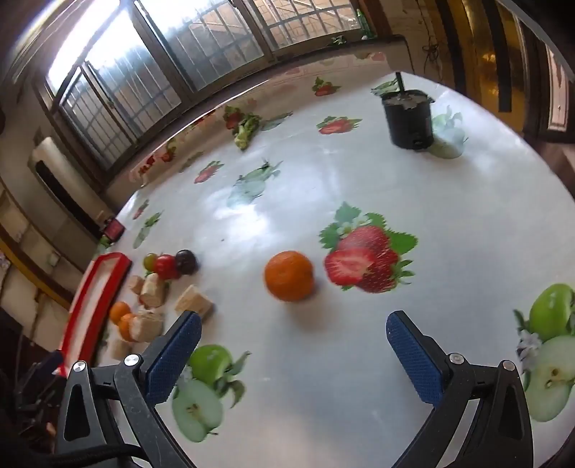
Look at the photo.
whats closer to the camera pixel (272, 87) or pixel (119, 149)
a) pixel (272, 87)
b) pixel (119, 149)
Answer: a
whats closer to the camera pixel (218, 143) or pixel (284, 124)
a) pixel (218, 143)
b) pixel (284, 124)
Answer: b
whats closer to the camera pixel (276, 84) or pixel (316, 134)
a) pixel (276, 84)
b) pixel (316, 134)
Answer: b
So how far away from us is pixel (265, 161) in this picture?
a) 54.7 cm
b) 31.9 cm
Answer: b
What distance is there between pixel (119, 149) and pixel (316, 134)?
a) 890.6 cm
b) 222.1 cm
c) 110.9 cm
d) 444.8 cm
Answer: b
